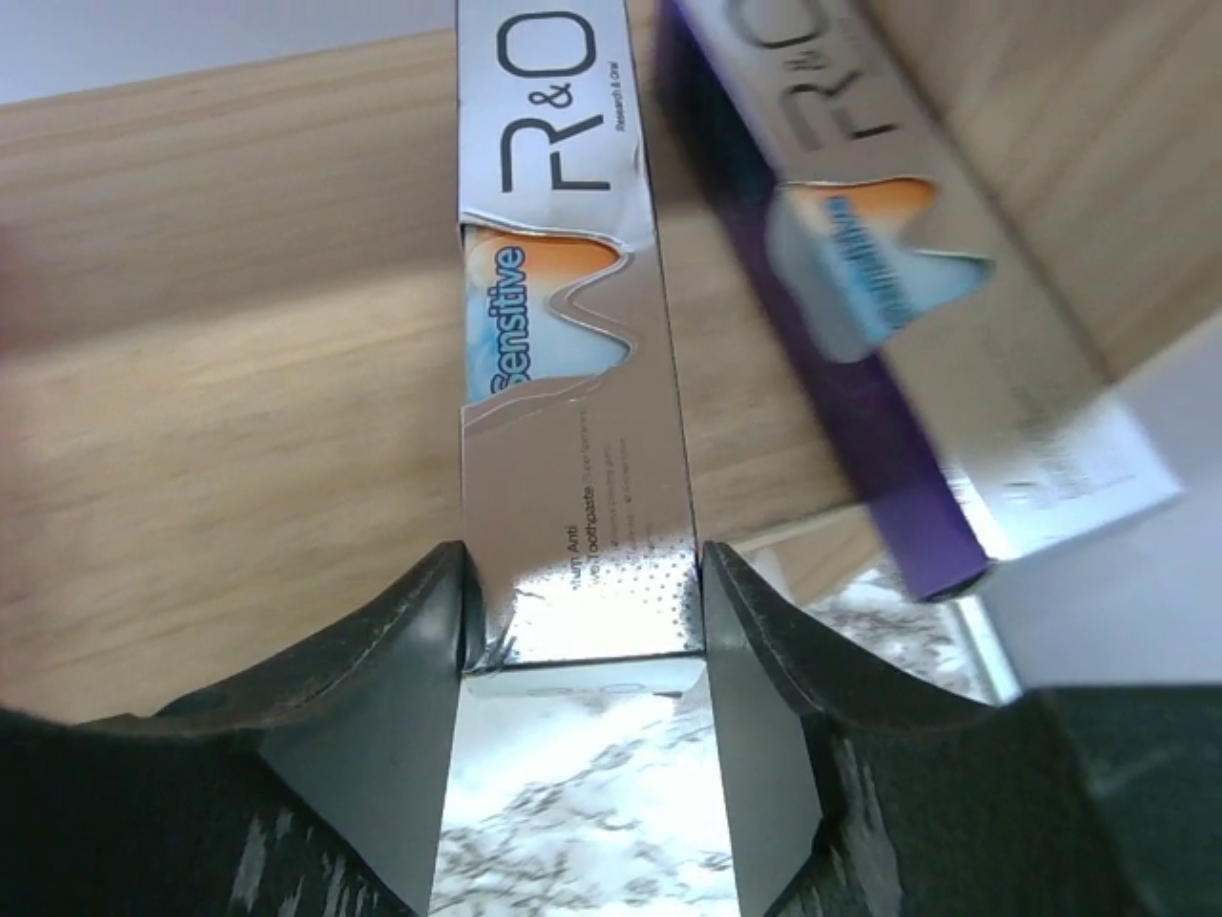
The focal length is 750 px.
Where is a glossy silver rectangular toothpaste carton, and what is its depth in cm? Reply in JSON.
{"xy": [579, 533], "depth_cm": 14.1}
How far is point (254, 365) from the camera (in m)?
0.202
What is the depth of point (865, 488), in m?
0.190
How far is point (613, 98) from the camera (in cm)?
18.3
